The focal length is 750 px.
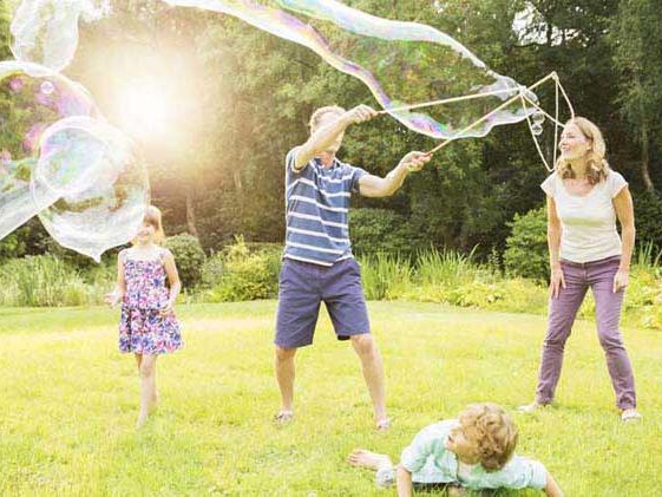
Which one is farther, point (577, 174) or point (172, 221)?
point (172, 221)

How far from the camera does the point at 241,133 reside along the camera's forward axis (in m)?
22.6

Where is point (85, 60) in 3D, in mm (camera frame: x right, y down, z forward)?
(-8109, -6204, 24386)

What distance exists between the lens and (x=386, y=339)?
7474 mm

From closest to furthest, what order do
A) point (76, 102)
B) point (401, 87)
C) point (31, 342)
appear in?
point (401, 87) < point (76, 102) < point (31, 342)

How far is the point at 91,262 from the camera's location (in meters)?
18.9

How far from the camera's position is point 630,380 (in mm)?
4651

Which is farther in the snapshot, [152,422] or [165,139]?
[165,139]

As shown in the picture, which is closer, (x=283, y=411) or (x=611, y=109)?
(x=283, y=411)

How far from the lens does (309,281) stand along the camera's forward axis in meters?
4.14

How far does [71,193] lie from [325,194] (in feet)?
9.38

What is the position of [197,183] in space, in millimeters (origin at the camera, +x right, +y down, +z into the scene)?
(-4514, -2198, 25188)

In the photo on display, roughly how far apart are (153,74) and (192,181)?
12.1 ft

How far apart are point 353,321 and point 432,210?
14799mm

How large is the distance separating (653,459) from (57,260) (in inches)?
560

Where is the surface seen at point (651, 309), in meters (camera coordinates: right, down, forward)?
(4.11, 0.79, 9.89)

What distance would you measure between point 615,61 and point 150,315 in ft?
50.1

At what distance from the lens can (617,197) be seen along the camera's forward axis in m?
4.55

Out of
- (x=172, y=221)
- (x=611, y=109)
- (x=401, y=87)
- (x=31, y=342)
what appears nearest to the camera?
(x=401, y=87)

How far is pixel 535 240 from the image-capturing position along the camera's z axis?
14878 mm

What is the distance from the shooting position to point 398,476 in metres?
3.15

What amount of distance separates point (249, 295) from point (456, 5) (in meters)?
8.25

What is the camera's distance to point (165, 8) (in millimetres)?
24662
